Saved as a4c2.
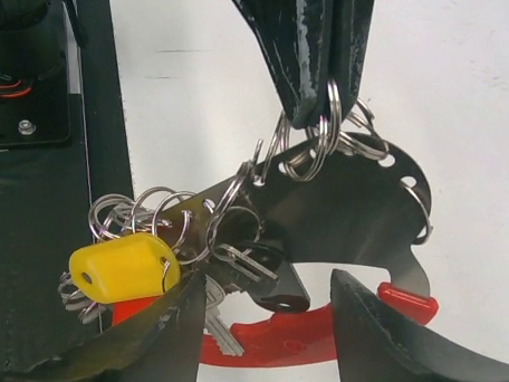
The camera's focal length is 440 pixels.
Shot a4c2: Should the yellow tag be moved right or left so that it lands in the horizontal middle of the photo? Right
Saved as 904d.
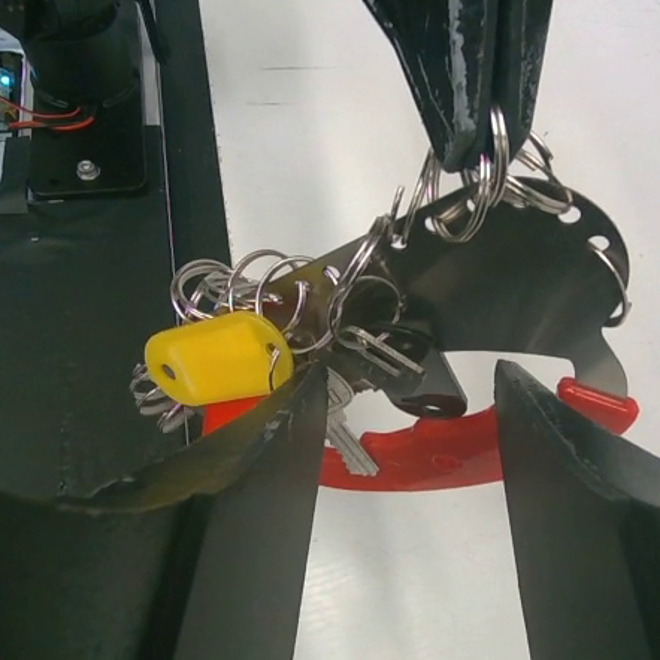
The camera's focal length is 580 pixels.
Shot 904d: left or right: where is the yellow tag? Left
